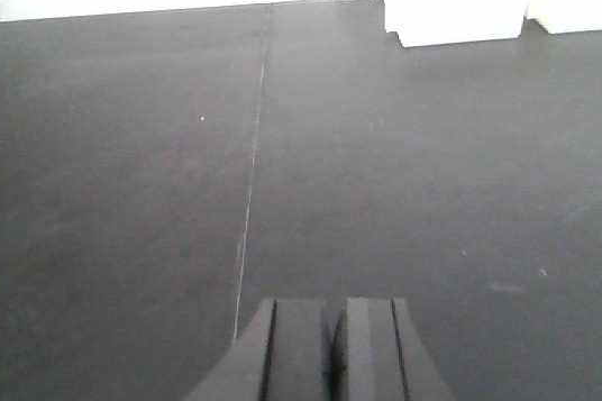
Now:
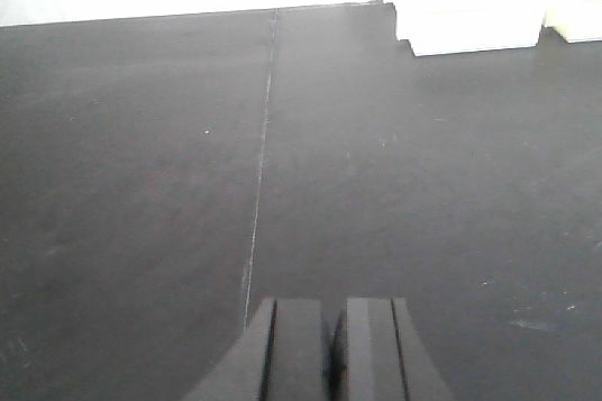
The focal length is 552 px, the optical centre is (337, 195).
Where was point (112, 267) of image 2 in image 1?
[114, 241]
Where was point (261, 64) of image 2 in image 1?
[254, 55]
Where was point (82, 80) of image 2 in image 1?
[81, 71]
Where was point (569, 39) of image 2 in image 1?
[551, 31]
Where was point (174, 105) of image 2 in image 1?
[171, 94]
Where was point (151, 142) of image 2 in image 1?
[148, 128]
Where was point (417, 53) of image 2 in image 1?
[405, 44]
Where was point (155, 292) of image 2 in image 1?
[155, 263]
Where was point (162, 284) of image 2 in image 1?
[161, 256]
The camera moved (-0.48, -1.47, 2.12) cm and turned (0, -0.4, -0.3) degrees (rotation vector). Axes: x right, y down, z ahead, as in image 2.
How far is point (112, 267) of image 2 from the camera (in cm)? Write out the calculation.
Match in image 1: (114, 241)
Lens distortion: small
With the camera's turn undone = (114, 241) rotated by (0, 0.4, 0.3) degrees = (118, 240)
Disparity in y = 240 - 267 = -27 px
Pixels from centre = 240 - 195 = 45 px
Depth = (focal length × move down - pixels from centre × move ahead) / disparity = (552 × (-1.47) - 45 × 2.12) / (-27) = (-811.44 - 95.4) / (-27) = -906.84 / (-27) = 33.6 cm
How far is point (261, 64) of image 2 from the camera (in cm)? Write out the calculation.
Match in image 1: (254, 55)
Lens distortion: small
With the camera's turn undone = (254, 55) rotated by (0, 0.4, 0.3) degrees = (259, 55)
Disparity in y = 55 - 64 = -9 px, too small to triangulate
Estimated depth ≈ 58.7 cm
